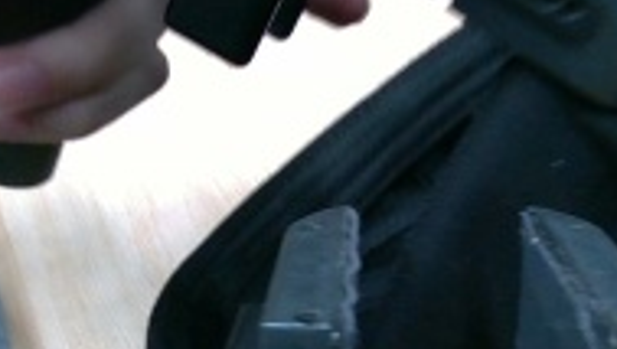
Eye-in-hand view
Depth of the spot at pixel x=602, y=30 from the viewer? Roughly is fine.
Close to 12 centimeters.
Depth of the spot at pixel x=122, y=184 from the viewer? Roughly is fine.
Close to 32 centimeters.
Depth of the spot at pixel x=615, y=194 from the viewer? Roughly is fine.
Close to 13 centimeters.
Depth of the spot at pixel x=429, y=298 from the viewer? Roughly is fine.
Close to 13 centimeters.
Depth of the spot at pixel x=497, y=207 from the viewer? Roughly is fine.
Close to 13 centimeters.
